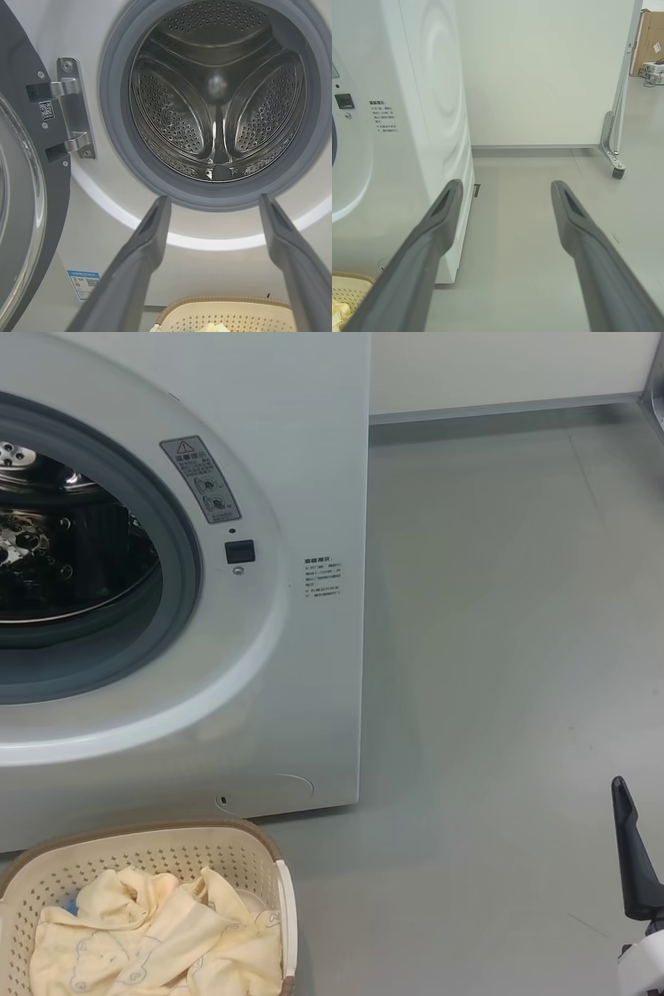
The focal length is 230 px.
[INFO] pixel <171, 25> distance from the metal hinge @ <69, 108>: 6.7 in
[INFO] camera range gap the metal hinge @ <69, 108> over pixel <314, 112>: 2.0 in
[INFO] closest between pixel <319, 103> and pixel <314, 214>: pixel <319, 103>
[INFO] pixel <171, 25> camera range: 10.8 in
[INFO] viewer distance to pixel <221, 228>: 15.5 in
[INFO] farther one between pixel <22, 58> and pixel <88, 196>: pixel <88, 196>
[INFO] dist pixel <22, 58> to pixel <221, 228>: 14.1 in
